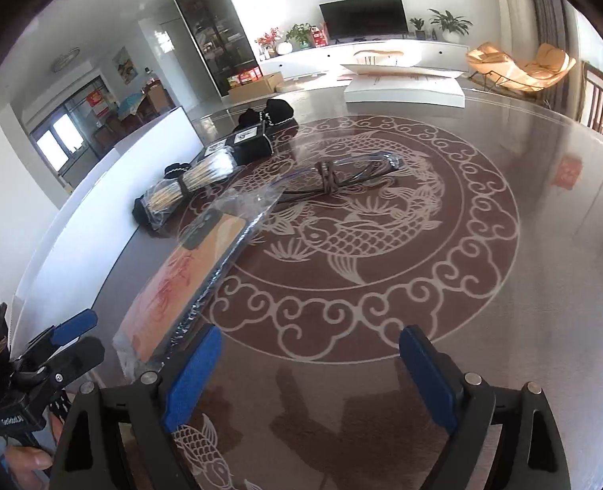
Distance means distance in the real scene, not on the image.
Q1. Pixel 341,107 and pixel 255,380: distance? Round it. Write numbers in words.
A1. forty centimetres

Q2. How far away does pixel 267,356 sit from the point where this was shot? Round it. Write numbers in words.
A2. fifteen centimetres

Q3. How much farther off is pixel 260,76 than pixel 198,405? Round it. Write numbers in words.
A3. two hundred forty centimetres

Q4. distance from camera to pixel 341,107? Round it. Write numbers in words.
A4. thirty-six centimetres

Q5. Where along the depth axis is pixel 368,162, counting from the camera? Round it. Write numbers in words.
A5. twenty-four centimetres

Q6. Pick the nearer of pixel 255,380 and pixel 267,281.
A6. pixel 255,380

